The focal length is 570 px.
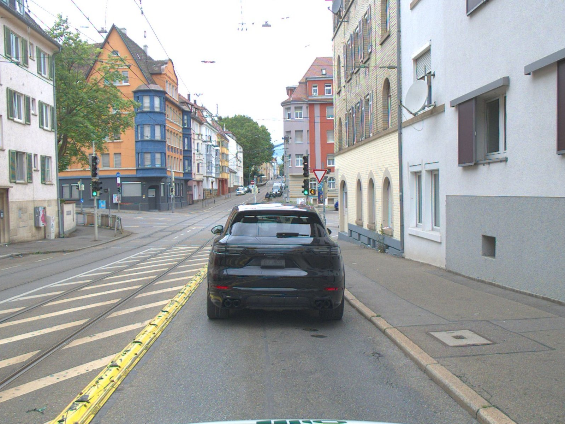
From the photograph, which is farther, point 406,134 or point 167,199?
point 167,199

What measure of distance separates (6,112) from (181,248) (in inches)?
438

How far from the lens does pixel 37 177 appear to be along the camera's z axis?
102ft

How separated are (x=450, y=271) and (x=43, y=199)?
25675mm

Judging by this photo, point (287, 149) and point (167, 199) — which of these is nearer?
point (287, 149)

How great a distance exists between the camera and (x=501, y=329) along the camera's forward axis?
690 centimetres

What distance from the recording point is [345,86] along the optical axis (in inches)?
1108

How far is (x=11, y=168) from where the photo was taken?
1088 inches

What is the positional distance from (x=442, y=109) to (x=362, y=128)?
10095mm

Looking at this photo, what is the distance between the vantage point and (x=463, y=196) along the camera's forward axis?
12246 millimetres

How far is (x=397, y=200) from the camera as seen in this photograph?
18.6 meters

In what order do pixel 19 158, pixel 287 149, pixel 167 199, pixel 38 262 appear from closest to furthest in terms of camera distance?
pixel 38 262, pixel 19 158, pixel 287 149, pixel 167 199

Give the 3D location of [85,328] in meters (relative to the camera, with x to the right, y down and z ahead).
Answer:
(-2.69, 1.51, 7.75)

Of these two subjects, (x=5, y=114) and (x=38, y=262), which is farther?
(x=5, y=114)

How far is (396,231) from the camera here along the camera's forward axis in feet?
61.3

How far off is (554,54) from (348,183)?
1986 cm

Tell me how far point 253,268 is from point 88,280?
7.63 metres

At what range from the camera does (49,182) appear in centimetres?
3304

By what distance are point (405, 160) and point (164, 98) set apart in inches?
2312

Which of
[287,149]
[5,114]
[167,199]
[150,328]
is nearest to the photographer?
[150,328]

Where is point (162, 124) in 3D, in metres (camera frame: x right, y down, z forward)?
(-15.03, -10.44, 71.24)

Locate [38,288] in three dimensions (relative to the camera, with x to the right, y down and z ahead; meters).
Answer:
(-5.13, 1.54, 11.92)

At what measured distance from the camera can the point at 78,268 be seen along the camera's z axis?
16.6m
